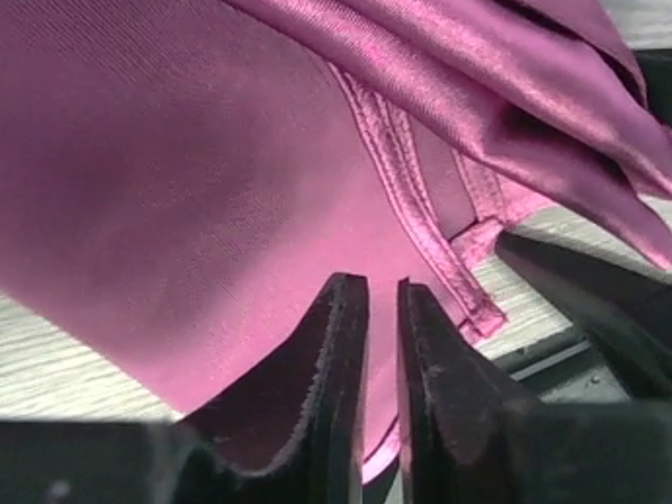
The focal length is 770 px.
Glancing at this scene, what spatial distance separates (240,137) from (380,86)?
0.027 m

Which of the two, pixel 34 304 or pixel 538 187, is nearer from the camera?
pixel 34 304

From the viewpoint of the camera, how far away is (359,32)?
116 millimetres

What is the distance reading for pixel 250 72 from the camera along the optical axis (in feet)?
0.426

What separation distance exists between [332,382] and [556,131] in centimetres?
8.8

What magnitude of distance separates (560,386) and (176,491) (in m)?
0.339

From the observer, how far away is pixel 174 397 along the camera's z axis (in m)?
0.167

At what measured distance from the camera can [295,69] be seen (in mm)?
135

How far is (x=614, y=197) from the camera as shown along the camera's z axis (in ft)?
0.570

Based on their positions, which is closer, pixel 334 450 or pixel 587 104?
pixel 334 450

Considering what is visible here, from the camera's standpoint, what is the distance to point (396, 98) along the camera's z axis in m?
0.132

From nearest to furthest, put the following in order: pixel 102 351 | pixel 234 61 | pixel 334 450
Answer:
1. pixel 334 450
2. pixel 234 61
3. pixel 102 351

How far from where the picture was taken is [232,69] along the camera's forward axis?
127mm

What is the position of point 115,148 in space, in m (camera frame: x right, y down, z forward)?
(-0.034, -0.016, 0.122)

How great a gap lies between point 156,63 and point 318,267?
0.068m

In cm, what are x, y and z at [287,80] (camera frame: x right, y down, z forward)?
(-0.9, -3.1, 13.6)

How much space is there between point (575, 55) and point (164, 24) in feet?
0.240

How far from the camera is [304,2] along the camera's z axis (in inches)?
4.30

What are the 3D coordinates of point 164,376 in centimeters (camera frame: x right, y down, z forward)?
(-3.4, 2.5, 16.0)

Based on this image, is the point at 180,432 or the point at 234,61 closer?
the point at 180,432

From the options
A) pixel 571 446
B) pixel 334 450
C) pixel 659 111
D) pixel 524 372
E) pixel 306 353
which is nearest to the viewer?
pixel 571 446

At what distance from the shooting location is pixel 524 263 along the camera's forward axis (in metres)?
0.169
